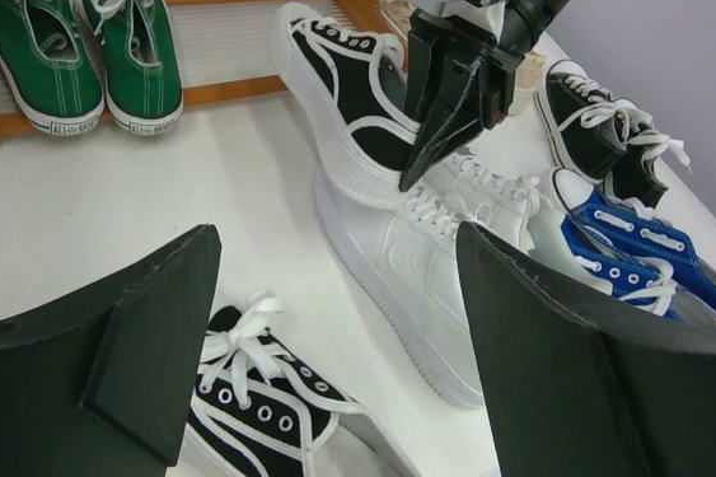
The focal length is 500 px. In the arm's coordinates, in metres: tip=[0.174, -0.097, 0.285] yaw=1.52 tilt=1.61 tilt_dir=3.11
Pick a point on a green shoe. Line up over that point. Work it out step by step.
Green shoe: at (19, 6)
Spot straight below the gripper: (229, 432)
Gap right in the image ≈ -0.237 m
Gap up in the image ≈ 0.301 m
Image right, in the arm's axes = (cos(yaw), sin(yaw)) = (cos(1.52), sin(1.52)) = (0.051, 0.999)
Image up, in the arm's axes = (-sin(yaw), cos(yaw)) = (-0.999, 0.051)
Move = gap right × image right + gap up × image up = -0.237 × (0.051, 0.999) + 0.301 × (-0.999, 0.051) = (-0.313, -0.221) m
Goal = tip + move = (0.174, -0.097) + (-0.313, -0.221) = (-0.139, -0.318) m
Length of the move = √((-0.313)² + (-0.221)²) = 0.383 m
Already lined up (within 0.02 m)? 0.383 ≥ 0.02, so no
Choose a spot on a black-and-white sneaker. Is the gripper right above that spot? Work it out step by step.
Black-and-white sneaker: at (345, 76)
Spot straight below the gripper: (229, 432)
Gap right in the image ≈ 0.042 m
Gap up in the image ≈ 0.245 m
Image right, in the arm's axes = (cos(yaw), sin(yaw)) = (cos(1.52), sin(1.52)) = (0.051, 0.999)
Image up, in the arm's axes = (-sin(yaw), cos(yaw)) = (-0.999, 0.051)
Move = gap right × image right + gap up × image up = 0.042 × (0.051, 0.999) + 0.245 × (-0.999, 0.051) = (-0.243, 0.054) m
Goal = tip + move = (0.174, -0.097) + (-0.243, 0.054) = (-0.069, -0.043) m
Length of the move = √((-0.243)² + 0.054²) = 0.249 m
Lined up (within 0.02 m)? 0.249 ≥ 0.02, so no
